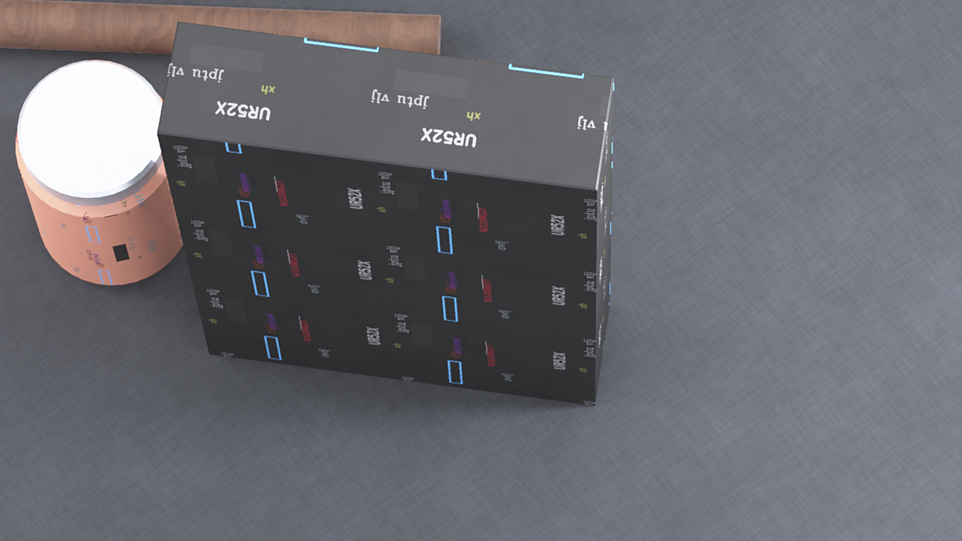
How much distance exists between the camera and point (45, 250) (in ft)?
7.164

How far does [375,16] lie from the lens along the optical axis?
2.199m

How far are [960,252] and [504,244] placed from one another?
31.5 centimetres

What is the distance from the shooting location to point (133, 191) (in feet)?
6.814

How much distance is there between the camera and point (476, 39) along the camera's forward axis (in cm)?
221.9

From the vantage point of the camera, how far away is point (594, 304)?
79.22 inches

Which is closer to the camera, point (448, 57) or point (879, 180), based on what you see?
point (448, 57)

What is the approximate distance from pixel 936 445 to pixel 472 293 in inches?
10.45

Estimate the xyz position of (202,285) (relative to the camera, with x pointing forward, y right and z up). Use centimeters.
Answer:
(206.8, -13.2, -0.7)

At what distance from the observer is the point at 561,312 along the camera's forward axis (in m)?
2.028

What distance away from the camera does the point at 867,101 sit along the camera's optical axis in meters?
2.203

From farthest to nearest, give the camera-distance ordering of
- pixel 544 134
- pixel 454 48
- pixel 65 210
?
pixel 454 48 → pixel 65 210 → pixel 544 134

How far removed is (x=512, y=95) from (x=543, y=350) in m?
0.221

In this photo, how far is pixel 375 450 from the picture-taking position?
2.143 metres

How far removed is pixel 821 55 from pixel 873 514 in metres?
0.244

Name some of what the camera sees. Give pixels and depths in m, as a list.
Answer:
- jar (98, 173): 2.069 m

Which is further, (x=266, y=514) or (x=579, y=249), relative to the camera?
(x=266, y=514)

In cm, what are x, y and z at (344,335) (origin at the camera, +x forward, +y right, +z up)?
(210.5, -6.6, -3.1)
